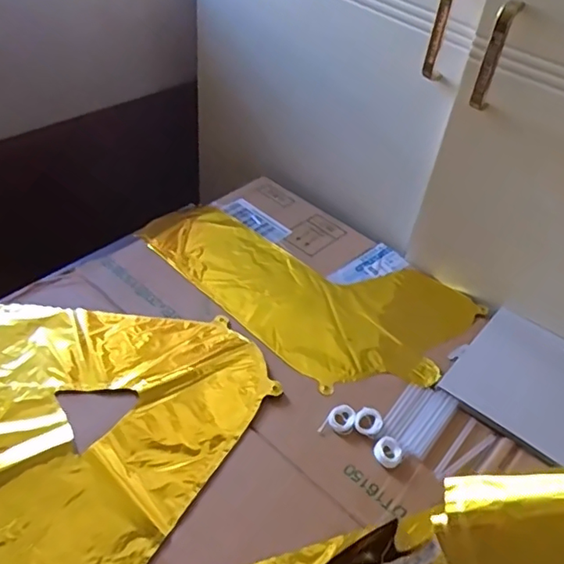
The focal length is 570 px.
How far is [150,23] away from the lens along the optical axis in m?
1.124

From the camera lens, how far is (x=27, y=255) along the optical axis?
113.7cm

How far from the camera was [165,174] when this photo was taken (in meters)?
1.216

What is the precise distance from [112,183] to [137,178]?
56 mm

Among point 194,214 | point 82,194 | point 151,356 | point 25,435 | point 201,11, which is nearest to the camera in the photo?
point 25,435

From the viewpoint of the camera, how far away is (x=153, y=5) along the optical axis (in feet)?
3.591

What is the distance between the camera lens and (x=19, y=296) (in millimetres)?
654

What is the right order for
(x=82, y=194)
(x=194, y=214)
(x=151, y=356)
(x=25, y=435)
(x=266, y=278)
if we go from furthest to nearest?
(x=82, y=194), (x=194, y=214), (x=266, y=278), (x=151, y=356), (x=25, y=435)

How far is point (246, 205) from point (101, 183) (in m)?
0.466

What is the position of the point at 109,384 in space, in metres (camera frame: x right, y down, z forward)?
(-0.169, 0.101, 0.561)

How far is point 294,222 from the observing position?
31.02 inches

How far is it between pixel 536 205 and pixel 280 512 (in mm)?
452

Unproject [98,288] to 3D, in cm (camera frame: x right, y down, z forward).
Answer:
(-21.1, 0.8, 65.7)

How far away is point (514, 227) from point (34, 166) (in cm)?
78.7

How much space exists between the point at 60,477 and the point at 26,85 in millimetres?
768

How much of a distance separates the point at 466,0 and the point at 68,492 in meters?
0.581

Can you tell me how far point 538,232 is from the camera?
679 millimetres

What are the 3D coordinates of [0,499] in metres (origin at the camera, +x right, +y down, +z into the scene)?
(-0.233, 0.180, 0.472)

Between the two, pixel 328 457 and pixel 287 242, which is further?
pixel 287 242

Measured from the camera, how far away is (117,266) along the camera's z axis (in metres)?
0.684

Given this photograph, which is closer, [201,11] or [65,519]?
[65,519]

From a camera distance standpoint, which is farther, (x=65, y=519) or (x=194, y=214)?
(x=194, y=214)

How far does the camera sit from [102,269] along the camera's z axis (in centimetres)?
67.7
